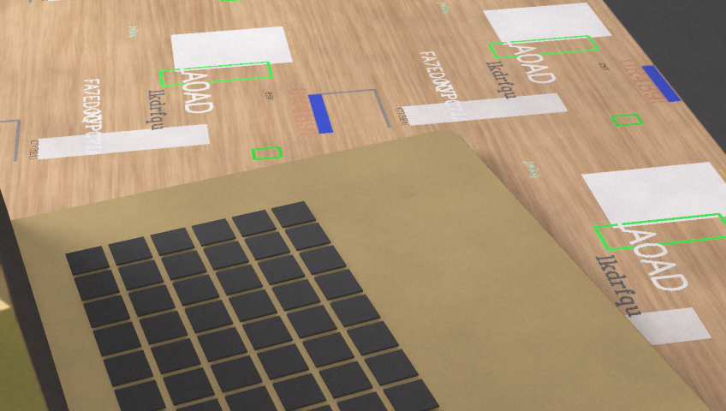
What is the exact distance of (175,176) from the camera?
0.630 metres

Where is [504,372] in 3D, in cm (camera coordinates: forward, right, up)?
(49.1, 5.5, -6.5)

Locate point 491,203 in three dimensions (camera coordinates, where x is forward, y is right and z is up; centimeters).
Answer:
(58.8, 6.0, 0.1)

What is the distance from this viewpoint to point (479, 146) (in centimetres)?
65.4

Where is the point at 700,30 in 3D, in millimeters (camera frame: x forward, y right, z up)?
(2319, 619, 321)

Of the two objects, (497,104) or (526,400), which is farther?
(497,104)

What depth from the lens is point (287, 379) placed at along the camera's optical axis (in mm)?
485

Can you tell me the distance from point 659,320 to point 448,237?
0.324ft

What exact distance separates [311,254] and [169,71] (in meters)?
0.215

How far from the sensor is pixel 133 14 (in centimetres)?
78.5

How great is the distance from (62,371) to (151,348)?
3.5 centimetres

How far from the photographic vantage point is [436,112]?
68.3cm

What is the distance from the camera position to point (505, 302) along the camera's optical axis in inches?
20.73

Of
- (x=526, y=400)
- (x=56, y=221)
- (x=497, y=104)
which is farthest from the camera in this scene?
(x=497, y=104)

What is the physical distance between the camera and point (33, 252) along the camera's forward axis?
21.90 inches

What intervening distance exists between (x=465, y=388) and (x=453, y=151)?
0.567 feet

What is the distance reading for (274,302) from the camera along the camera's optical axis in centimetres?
52.7

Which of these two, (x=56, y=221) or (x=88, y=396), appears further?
(x=56, y=221)

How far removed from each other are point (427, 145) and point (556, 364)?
0.171 metres

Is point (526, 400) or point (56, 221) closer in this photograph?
point (526, 400)

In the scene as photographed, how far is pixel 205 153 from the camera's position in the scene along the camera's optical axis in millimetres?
648

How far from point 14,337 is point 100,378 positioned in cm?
29.7

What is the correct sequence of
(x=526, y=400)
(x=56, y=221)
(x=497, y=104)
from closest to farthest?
(x=526, y=400)
(x=56, y=221)
(x=497, y=104)
